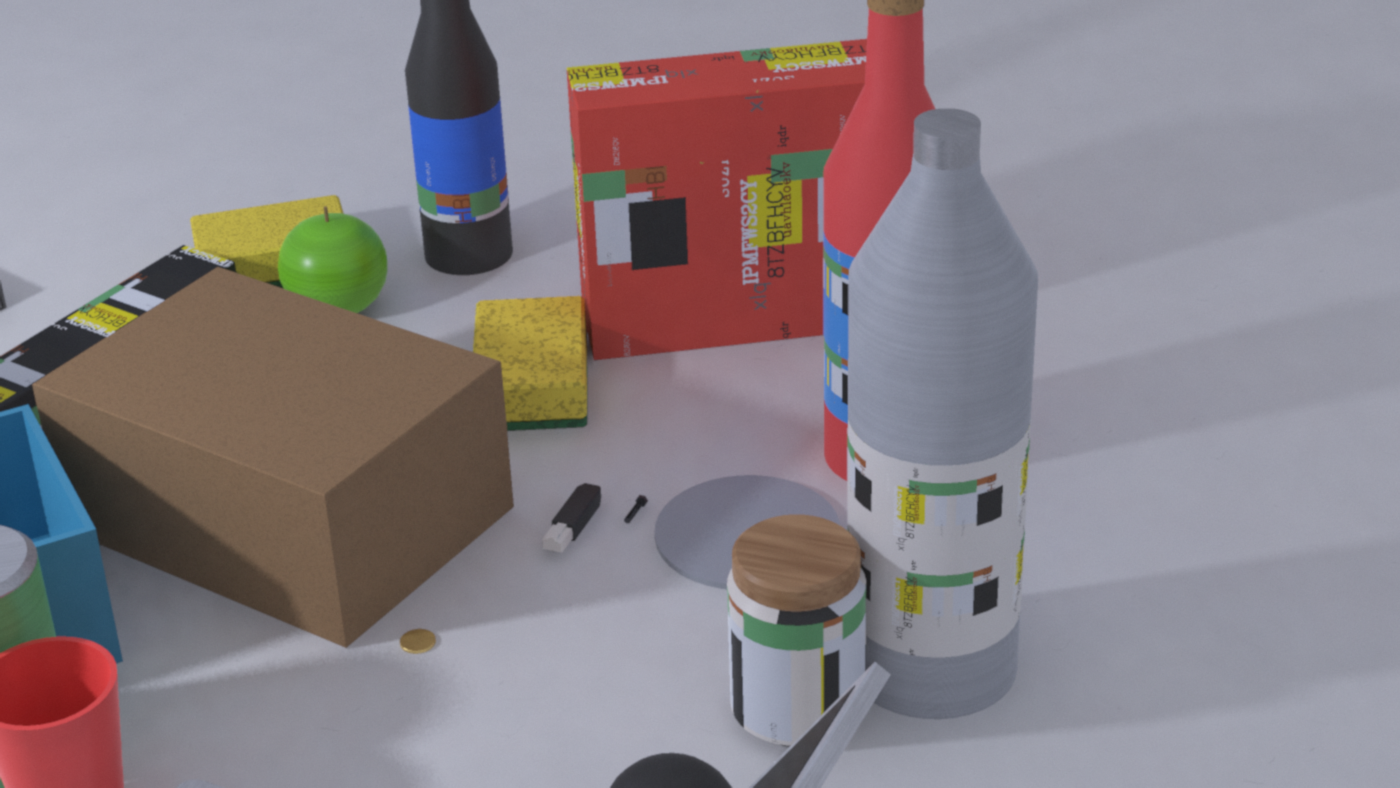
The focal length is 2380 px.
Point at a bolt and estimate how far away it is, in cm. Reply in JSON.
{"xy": [636, 508], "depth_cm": 135.2}
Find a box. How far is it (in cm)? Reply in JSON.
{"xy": [706, 194], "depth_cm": 144.4}
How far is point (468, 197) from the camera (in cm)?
155.9
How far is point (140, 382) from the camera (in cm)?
130.2
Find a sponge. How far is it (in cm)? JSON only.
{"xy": [537, 358], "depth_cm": 143.9}
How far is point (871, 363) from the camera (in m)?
1.10
